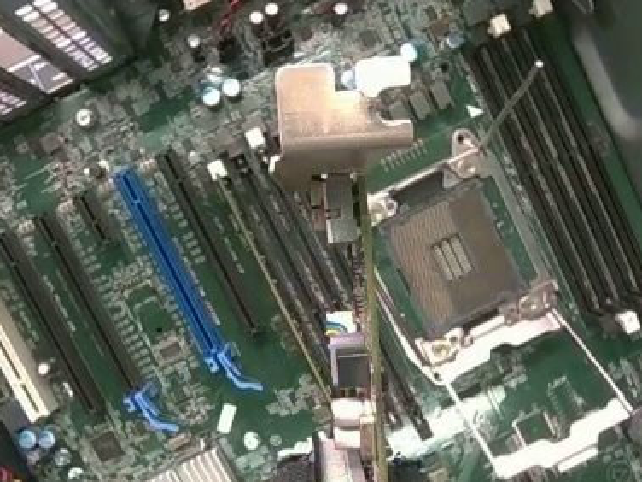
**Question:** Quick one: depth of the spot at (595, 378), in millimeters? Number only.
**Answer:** 317

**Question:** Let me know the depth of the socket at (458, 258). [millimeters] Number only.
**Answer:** 310

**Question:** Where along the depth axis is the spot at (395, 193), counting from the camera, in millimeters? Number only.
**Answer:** 306

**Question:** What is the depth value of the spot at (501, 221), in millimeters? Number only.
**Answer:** 311

